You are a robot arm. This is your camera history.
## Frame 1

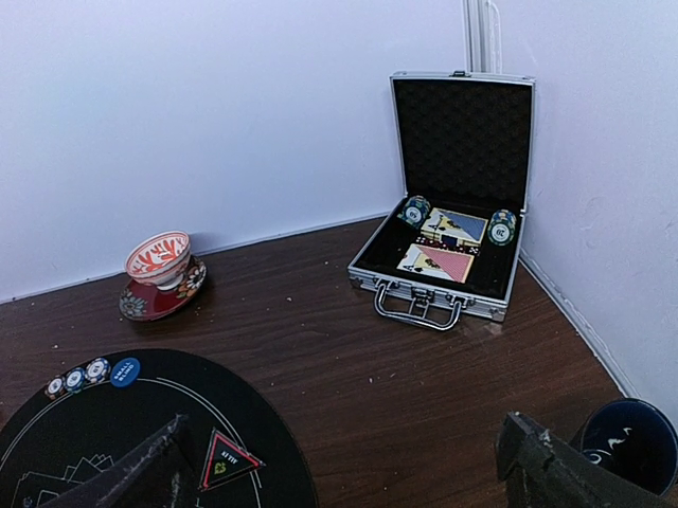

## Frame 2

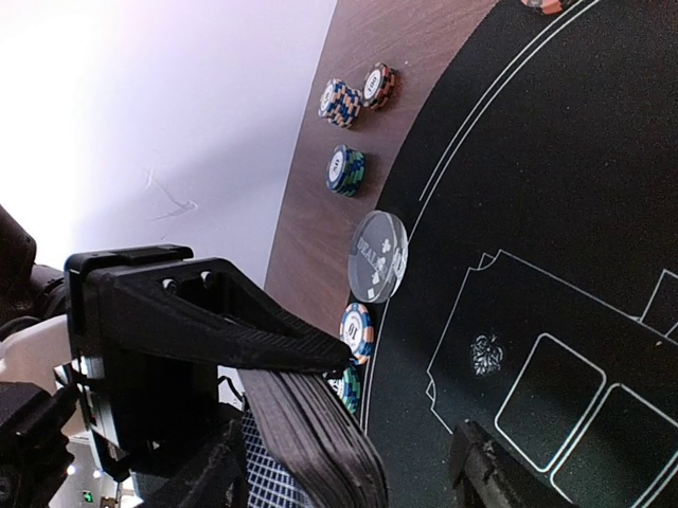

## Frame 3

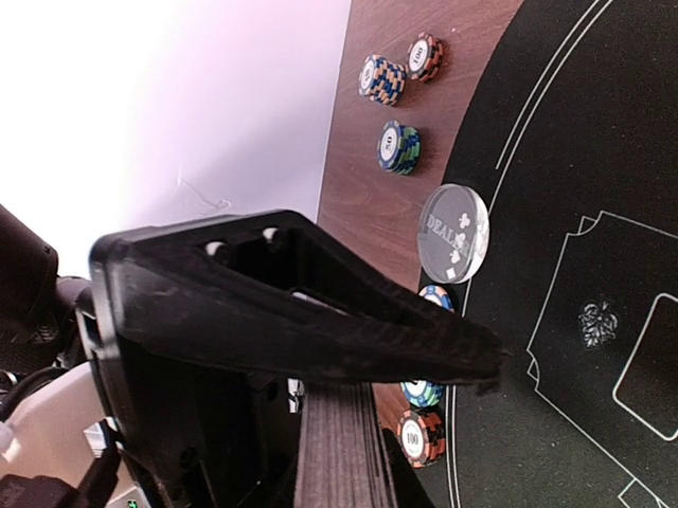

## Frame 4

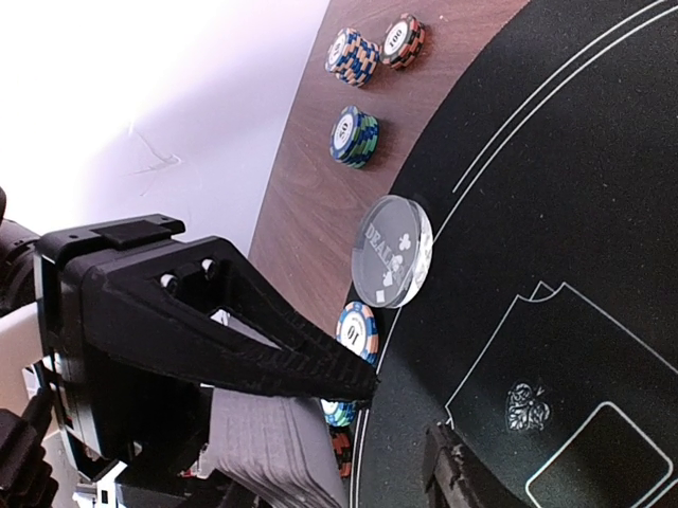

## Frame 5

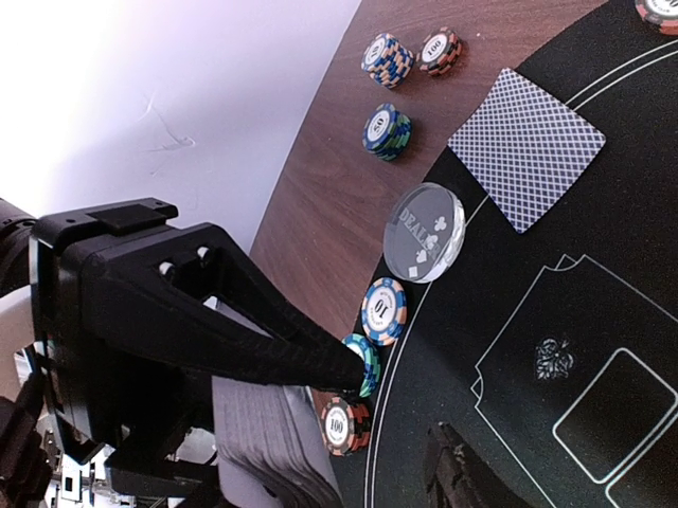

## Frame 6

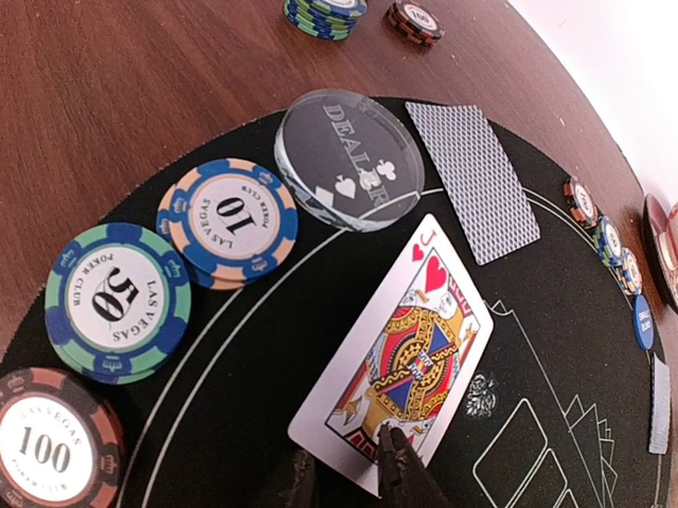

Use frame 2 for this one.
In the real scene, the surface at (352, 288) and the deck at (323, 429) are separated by 18cm, point to point.
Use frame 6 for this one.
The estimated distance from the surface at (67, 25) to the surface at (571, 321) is 30cm.
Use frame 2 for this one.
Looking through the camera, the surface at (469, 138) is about 17cm away.
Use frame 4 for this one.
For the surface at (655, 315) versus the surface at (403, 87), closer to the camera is the surface at (655, 315).
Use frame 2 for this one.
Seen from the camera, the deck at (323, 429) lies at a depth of 7cm.
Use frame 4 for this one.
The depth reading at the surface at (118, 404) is 9cm.
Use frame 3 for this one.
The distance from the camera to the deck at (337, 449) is 7cm.
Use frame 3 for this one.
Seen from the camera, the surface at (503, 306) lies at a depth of 17cm.
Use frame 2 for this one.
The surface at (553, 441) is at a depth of 10cm.
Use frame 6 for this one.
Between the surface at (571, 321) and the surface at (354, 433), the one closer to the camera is the surface at (354, 433).
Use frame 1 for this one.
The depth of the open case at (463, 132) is 48cm.
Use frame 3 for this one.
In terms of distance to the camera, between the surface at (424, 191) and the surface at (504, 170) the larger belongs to the surface at (424, 191).
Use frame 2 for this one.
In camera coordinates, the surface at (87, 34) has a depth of 39cm.
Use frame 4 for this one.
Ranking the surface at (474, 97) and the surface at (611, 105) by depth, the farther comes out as the surface at (474, 97).
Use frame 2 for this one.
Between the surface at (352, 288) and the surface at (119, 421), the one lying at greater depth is the surface at (352, 288).
